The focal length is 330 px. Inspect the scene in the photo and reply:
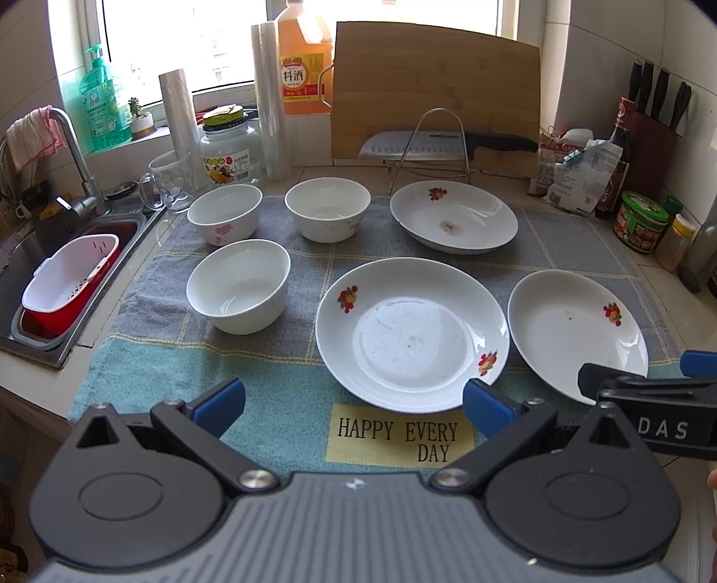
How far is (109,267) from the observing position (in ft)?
1.394

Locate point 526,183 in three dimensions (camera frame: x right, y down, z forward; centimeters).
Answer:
(34.6, -23.7, 57.9)

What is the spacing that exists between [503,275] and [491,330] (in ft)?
0.383

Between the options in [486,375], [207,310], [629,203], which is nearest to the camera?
[486,375]

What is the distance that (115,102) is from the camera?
1.694ft

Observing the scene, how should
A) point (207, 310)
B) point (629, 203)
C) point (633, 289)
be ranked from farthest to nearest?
point (629, 203) > point (633, 289) > point (207, 310)

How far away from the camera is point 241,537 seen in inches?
1.68

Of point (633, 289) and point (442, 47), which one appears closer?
point (633, 289)

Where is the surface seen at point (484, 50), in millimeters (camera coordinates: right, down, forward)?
(213, -412, 402)

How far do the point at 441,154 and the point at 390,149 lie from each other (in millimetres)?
82

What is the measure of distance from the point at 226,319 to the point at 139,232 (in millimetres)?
335

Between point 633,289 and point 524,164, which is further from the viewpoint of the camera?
point 524,164

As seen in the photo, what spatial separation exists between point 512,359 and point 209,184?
1.794 feet

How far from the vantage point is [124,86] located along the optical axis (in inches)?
20.29

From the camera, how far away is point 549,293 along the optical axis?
0.340 metres

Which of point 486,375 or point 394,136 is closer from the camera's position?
point 486,375

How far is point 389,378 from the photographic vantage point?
28.5 cm

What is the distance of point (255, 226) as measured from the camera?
1.419ft

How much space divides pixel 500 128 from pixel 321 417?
0.501 m

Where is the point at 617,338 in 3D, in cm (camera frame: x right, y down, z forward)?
(30.3, 4.3, 29.6)

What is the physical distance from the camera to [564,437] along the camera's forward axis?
75mm

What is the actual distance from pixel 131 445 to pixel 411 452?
0.221 meters

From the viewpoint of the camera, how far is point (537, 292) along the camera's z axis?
1.103 ft
